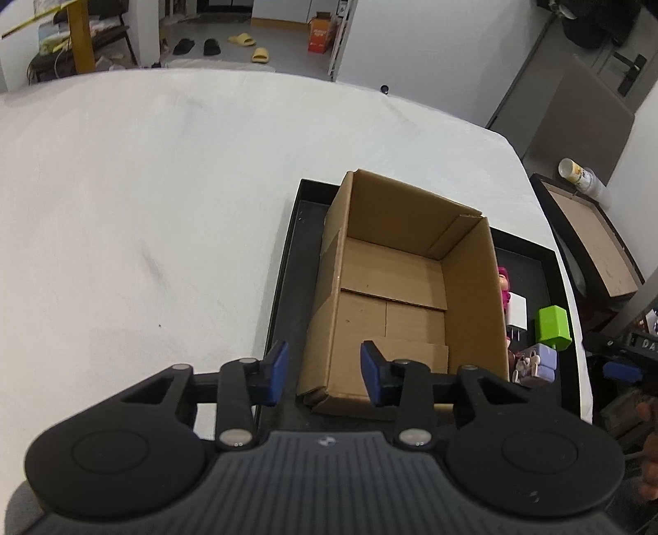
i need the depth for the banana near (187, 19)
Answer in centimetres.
Not in this picture.

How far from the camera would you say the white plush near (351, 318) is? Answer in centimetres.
White plush not visible.

Need depth of point (456, 207) from the camera. Answer in centimetres.
26.5

Which is closer to the camera if you compare point (508, 185) and point (561, 168)?
point (508, 185)

Give the pixel coordinates of an empty cardboard box.
(411, 296)

